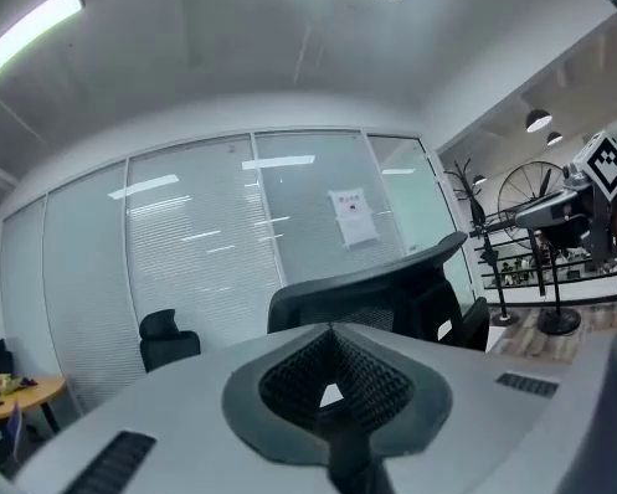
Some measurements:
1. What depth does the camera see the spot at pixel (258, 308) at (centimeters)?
121.1 centimeters
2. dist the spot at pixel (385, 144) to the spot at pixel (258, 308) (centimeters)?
193.7 centimeters
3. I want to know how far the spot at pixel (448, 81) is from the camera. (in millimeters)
1376 millimeters
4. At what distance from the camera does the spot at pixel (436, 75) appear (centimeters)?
148.7 centimeters
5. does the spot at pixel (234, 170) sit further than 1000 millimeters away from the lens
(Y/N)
Y
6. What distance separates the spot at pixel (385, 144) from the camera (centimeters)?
170.6 centimeters
